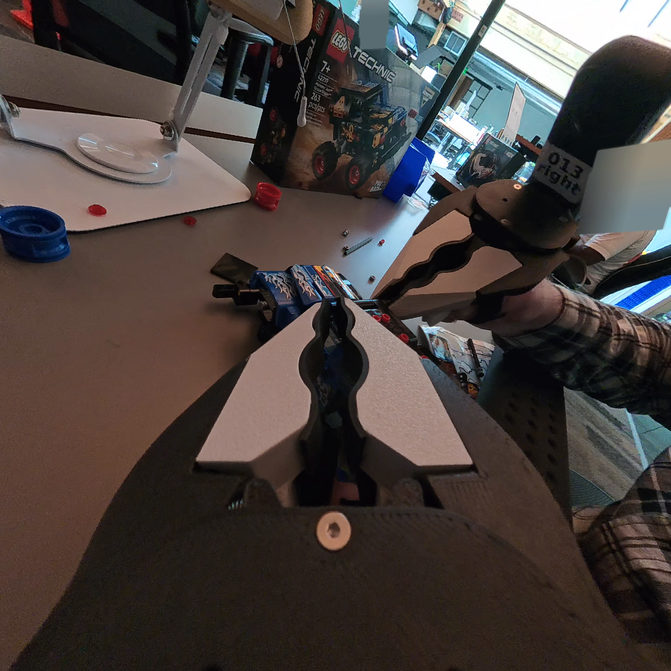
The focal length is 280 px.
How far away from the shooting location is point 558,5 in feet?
13.23

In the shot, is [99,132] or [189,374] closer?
[189,374]

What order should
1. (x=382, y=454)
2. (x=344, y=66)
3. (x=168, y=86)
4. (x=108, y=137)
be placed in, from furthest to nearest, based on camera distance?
(x=168, y=86), (x=344, y=66), (x=108, y=137), (x=382, y=454)

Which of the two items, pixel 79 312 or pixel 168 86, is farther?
pixel 168 86

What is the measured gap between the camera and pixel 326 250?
35.6cm

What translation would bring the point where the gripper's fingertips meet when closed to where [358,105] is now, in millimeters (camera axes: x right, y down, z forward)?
(31, -301, 237)

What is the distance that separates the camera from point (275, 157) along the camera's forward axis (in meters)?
0.39

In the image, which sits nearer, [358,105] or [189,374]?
[189,374]

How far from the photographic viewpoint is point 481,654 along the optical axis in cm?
3.7

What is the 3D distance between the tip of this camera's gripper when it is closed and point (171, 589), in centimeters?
12.4

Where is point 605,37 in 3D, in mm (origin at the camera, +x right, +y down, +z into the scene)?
(3609, -3987, 3763)

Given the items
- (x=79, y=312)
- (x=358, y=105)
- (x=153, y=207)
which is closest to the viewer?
(x=79, y=312)

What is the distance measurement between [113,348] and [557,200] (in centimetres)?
31.1

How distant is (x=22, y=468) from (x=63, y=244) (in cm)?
14.3

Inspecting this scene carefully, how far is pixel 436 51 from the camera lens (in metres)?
2.70

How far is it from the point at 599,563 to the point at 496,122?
6116 mm

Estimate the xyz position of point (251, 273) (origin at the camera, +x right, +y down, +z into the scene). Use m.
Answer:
(-0.078, -0.058, 0.260)

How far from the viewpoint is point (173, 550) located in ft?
0.15

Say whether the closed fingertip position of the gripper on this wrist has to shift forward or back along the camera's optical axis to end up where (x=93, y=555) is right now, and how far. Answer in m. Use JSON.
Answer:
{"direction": "back", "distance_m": 0.102}

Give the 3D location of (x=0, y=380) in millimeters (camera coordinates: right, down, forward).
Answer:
(-160, 22, 134)

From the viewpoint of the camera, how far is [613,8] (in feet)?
12.68

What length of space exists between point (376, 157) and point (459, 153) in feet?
18.25

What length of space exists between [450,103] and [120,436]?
668.8cm

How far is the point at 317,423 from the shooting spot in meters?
0.08

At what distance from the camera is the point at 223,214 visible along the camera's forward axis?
30.5 centimetres

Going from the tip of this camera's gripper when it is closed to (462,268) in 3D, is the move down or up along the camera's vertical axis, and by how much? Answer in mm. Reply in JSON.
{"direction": "up", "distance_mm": 28}

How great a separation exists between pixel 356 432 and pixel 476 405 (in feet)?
0.11
